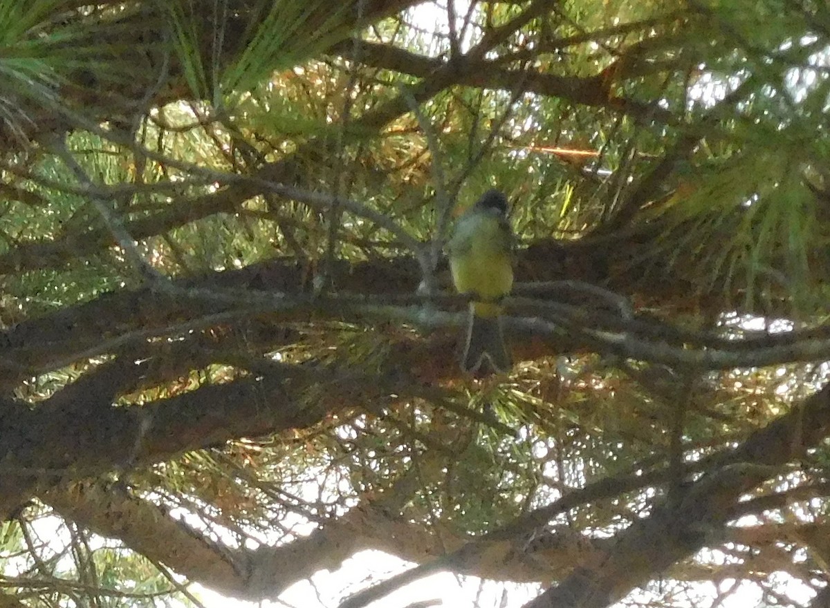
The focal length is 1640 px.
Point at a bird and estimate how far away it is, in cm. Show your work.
Pixel: (484, 278)
Opposite edges: (482, 194), (482, 370)
Apparent size = 370 - 194 = 176 px
Real size: about 19.5 cm
Depth = focal length * real size / apparent size = 1640 * 19.5 / 176 = 181.7 cm
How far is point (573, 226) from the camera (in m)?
1.85
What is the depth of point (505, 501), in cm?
195.6
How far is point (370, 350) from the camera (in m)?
1.82
